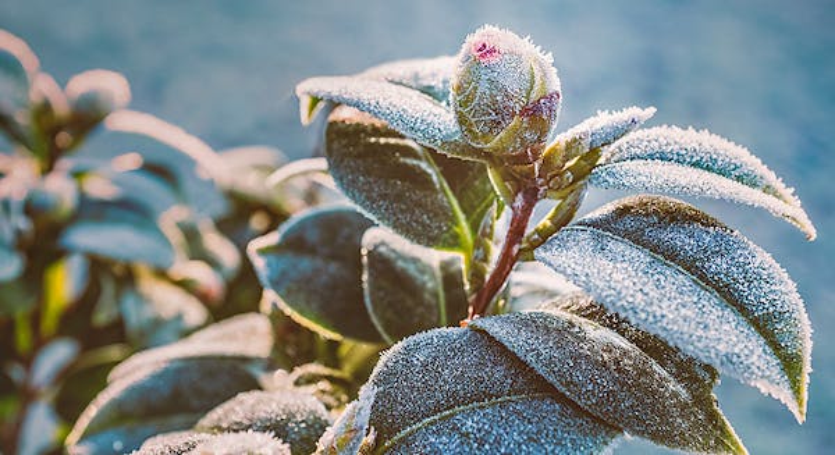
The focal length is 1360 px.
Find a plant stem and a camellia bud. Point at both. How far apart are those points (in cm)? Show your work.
Plant stem: at (507, 251), depth ~ 27.5 cm
Camellia bud: at (505, 92), depth ~ 24.4 cm
Difference in the image plane ~ 2.9 cm
Depth difference = 27.5 - 24.4 = 3.1 cm
Distance = sqrt(difference in the image plane**2 + depth difference**2) = sqrt(2.9**2 + 3.1**2) = 4.2 cm
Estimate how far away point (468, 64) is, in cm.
24.4
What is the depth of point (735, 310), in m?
0.234
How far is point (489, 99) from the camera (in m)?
0.244
